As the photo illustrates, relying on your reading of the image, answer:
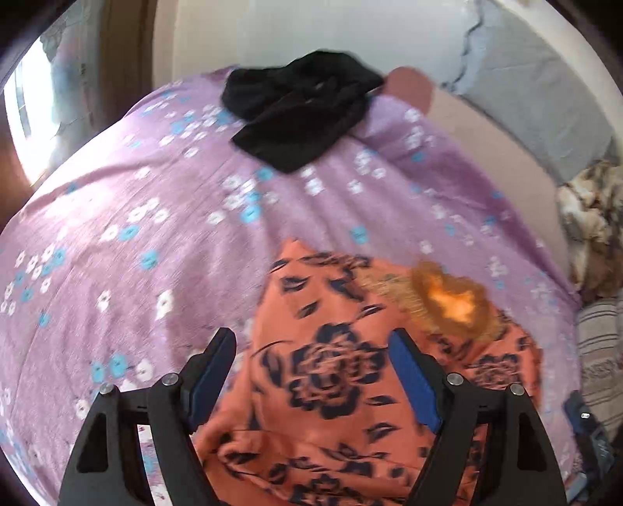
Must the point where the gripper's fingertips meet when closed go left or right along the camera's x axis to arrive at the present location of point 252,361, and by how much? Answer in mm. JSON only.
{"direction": "left", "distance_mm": 44}

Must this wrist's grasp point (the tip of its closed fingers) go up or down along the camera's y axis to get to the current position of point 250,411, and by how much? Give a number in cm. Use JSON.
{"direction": "down", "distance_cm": 6.9}

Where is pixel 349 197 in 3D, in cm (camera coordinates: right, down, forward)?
(5.4, -9.6, 31.8)

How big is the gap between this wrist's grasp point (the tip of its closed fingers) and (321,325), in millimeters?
62

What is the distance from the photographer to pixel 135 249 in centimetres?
20.3

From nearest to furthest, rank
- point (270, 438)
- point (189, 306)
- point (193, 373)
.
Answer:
point (193, 373)
point (270, 438)
point (189, 306)

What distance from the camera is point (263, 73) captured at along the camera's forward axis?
298mm

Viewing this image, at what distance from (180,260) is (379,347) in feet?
0.652

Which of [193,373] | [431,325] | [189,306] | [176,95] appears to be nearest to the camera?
[193,373]

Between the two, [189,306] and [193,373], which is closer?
[193,373]

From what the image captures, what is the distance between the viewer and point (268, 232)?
25.7 centimetres

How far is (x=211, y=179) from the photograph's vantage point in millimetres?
276

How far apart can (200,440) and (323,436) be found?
0.303 ft

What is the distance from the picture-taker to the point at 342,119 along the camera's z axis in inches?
13.59

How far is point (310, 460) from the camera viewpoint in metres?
0.137

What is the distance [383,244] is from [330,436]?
0.742 ft

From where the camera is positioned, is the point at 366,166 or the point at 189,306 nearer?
the point at 189,306

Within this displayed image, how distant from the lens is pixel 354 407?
163 millimetres

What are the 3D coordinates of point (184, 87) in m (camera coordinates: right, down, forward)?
(-0.296, -0.422, 0.382)

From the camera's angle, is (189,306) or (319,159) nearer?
(189,306)

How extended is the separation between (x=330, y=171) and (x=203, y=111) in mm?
280

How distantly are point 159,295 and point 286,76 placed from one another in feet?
1.467

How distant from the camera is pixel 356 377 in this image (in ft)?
0.562

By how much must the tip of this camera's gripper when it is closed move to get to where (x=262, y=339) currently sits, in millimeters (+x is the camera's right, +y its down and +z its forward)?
(-37, 21, 46)

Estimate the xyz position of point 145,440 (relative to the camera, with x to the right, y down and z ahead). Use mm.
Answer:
(-131, 137, 116)

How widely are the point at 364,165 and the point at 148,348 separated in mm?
373

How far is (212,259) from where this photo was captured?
0.222m
